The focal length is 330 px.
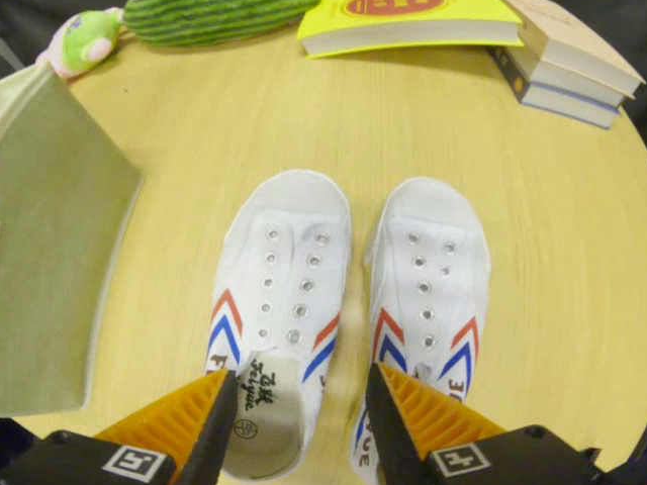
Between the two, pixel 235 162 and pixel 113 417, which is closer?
pixel 113 417

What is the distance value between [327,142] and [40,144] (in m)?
0.240

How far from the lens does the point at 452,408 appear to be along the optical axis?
0.102 meters

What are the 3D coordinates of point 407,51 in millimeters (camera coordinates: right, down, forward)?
(122, -299, 360)

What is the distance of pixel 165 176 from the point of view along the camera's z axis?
0.279 m

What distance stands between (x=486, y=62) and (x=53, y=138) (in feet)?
1.710

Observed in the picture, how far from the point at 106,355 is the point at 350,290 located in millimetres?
208

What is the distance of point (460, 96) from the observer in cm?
31.9

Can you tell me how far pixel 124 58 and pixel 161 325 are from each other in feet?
1.750

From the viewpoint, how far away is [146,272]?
23.9 cm

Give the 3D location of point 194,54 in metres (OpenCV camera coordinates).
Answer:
(-0.184, -0.324, 0.377)

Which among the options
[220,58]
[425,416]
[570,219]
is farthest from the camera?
[220,58]

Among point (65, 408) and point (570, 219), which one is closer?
point (65, 408)

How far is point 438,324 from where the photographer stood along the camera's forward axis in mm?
176

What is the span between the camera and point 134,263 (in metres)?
0.242

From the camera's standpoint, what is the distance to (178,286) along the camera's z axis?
234mm

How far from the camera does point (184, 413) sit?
0.095m

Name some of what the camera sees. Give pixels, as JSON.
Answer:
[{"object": "table", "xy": [582, 280]}, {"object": "closed storage box", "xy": [16, 270]}]
